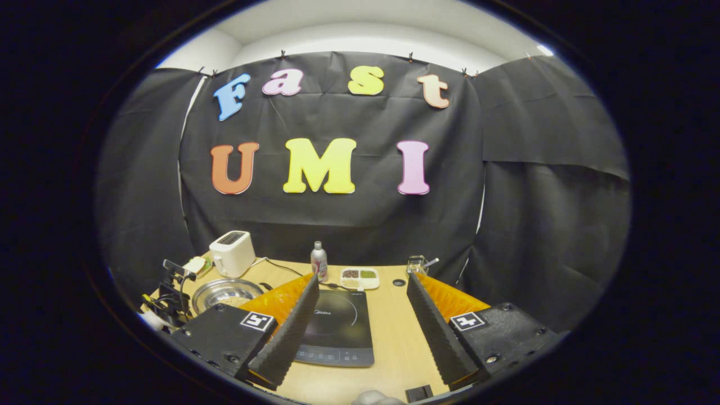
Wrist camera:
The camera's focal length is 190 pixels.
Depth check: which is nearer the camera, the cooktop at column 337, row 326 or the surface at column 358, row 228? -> The cooktop at column 337, row 326.
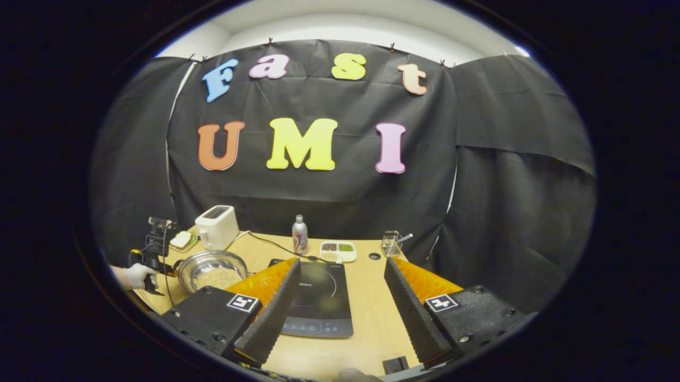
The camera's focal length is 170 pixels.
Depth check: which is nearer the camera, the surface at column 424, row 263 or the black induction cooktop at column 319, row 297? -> The black induction cooktop at column 319, row 297.
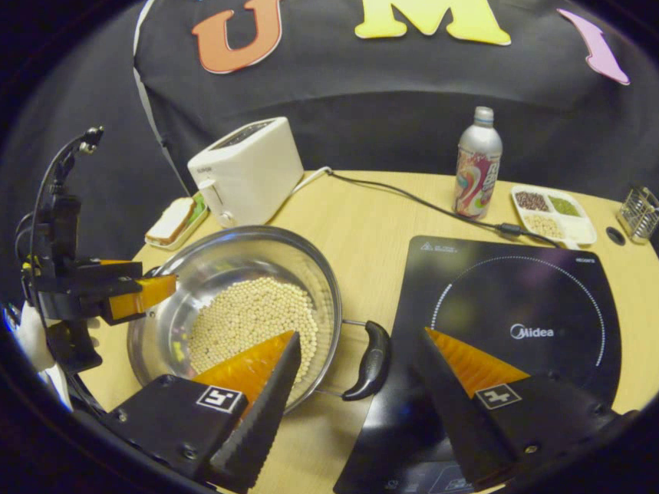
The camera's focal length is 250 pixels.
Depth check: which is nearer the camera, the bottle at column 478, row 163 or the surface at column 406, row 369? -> The surface at column 406, row 369.
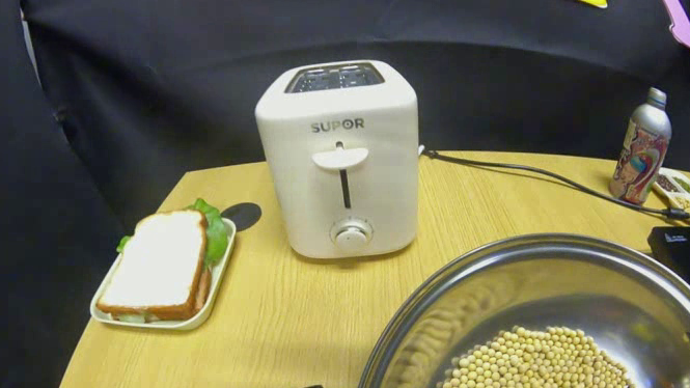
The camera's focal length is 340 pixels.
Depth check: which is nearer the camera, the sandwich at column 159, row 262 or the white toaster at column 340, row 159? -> The white toaster.
